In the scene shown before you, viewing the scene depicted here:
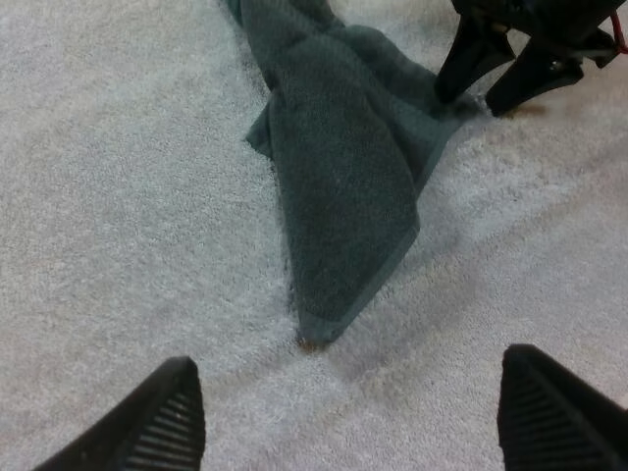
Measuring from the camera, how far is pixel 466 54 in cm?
42.9

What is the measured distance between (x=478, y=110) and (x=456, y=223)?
115 millimetres

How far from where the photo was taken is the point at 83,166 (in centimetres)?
40.7

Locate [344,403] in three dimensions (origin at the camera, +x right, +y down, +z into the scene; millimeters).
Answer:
(11, 92, 351)

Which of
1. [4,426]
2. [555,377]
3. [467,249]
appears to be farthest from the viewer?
[467,249]

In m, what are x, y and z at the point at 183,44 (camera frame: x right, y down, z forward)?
(-0.113, -0.160, 0.477)

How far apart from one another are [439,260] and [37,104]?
0.993 ft

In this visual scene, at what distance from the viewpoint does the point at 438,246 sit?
1.364 feet

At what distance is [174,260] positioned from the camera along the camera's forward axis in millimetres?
382

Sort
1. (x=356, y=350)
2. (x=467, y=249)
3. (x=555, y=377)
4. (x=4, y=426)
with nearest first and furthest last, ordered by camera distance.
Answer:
1. (x=555, y=377)
2. (x=4, y=426)
3. (x=356, y=350)
4. (x=467, y=249)

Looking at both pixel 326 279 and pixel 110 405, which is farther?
pixel 326 279

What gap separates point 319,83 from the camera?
1.436ft

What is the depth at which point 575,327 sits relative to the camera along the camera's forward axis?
0.400 meters

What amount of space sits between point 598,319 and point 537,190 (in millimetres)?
106

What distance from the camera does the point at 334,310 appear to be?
37.0cm

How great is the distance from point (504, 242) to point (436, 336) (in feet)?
0.307

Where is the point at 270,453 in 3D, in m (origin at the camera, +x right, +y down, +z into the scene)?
(-0.031, 0.114, 0.331)

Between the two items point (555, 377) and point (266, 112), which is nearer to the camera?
point (555, 377)

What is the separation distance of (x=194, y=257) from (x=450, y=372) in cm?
17.7

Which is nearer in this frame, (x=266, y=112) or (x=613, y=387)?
(x=613, y=387)

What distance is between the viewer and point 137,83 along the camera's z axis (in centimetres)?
44.9

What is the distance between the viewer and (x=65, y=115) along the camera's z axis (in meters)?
0.425

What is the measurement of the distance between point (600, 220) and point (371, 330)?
0.203 meters
